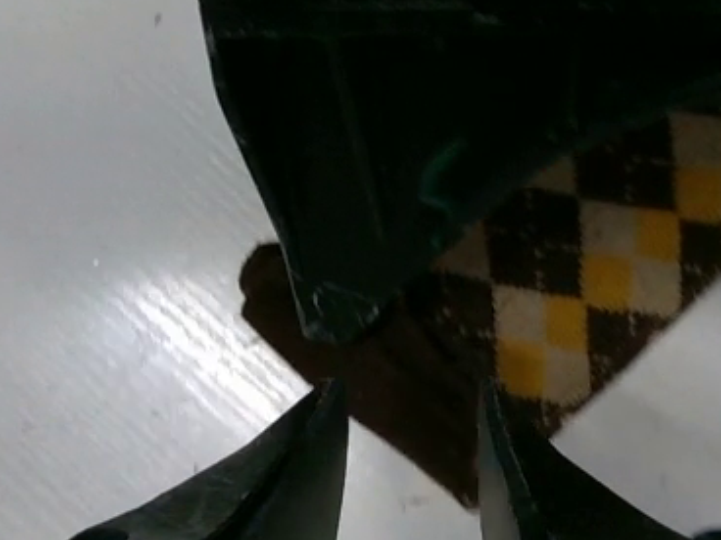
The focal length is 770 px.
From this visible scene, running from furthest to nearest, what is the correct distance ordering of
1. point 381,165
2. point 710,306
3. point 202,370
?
point 202,370 > point 710,306 > point 381,165

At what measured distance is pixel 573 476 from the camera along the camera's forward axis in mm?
94

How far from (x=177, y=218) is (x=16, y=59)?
6.9 centimetres

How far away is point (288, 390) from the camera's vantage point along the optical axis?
203mm

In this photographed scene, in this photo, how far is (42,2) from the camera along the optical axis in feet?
0.761

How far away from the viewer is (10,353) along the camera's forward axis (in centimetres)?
22.1

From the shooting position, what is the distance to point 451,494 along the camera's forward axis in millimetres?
190

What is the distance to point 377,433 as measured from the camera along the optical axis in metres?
0.196

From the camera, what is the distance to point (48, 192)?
224 millimetres

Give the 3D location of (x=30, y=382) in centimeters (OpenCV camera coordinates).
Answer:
(-9.0, 3.1, 21.9)

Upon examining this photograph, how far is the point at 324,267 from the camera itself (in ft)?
0.559

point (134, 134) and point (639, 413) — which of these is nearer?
point (639, 413)

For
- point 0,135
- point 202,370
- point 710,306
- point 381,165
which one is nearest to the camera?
point 381,165

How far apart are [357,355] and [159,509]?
111 millimetres

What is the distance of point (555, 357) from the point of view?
186mm

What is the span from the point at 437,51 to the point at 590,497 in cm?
8.0

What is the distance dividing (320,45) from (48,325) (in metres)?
0.126

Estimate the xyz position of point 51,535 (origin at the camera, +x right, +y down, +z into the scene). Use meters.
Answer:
(-0.083, 0.072, 0.212)

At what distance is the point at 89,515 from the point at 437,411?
0.099 meters

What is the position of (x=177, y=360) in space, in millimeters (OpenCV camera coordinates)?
(-49, 25, 210)

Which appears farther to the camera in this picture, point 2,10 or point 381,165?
point 2,10

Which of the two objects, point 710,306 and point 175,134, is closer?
point 710,306

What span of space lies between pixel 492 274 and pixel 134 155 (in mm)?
105
